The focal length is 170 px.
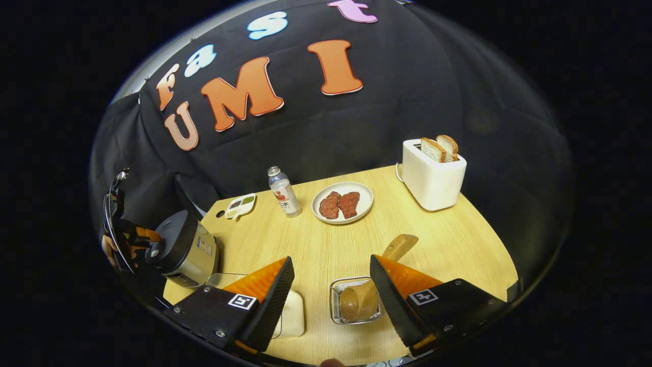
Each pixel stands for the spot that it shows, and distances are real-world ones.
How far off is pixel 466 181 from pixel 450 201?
1.399 feet

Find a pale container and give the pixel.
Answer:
(291, 313)

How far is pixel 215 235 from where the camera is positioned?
549 mm

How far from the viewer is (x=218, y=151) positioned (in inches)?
27.56

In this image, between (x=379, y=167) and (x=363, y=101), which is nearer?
(x=363, y=101)

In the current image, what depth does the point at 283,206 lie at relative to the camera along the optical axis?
0.528 metres

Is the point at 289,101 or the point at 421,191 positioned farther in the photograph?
the point at 289,101

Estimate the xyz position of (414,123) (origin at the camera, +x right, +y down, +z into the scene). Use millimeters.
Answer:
(390, -319, 597)

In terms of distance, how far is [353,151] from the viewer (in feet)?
2.304

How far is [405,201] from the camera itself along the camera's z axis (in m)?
0.473

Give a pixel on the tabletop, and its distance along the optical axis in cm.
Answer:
(315, 244), 41.9 cm

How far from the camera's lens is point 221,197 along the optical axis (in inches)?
36.84

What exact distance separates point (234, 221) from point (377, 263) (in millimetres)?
660

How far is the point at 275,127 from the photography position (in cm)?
63.8

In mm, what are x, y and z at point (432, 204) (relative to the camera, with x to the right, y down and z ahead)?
(286, 54, 376)

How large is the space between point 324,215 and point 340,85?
554mm

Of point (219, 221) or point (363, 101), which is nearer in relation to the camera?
point (363, 101)

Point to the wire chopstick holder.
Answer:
[354,300]

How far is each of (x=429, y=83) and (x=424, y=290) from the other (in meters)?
0.806

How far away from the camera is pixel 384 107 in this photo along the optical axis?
1.879ft
